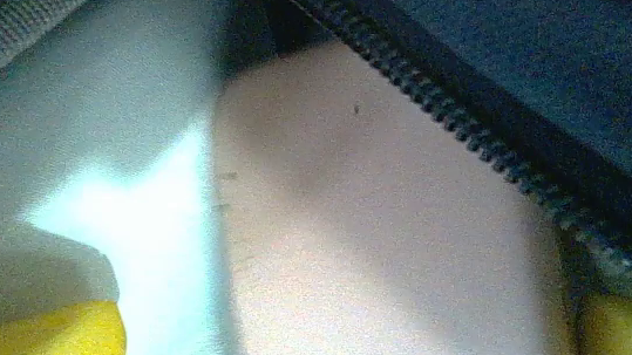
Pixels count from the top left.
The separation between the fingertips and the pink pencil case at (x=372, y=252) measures 0.7 inches.
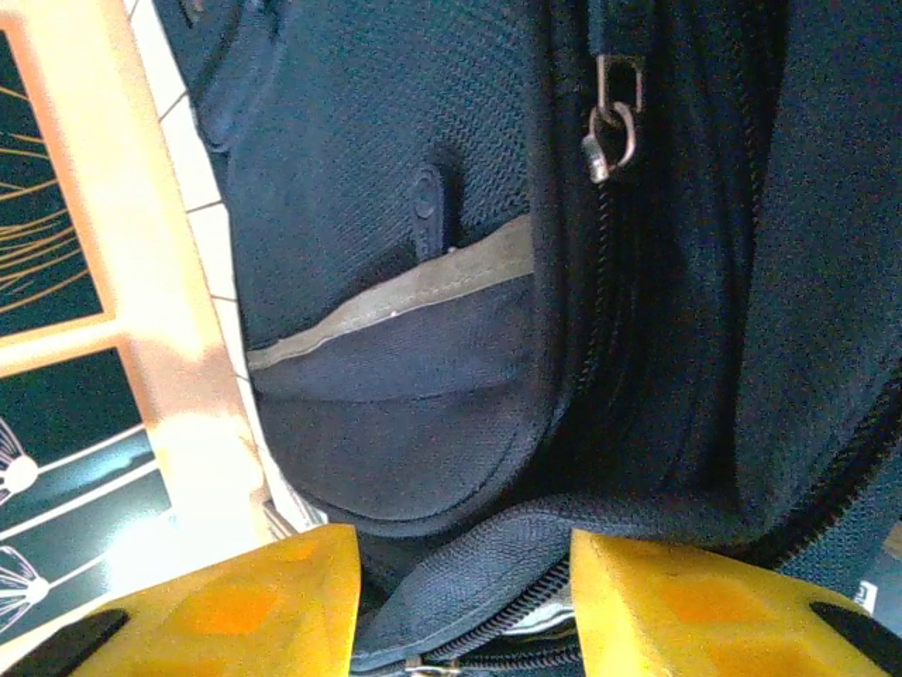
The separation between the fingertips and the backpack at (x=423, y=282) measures 3.2 inches.
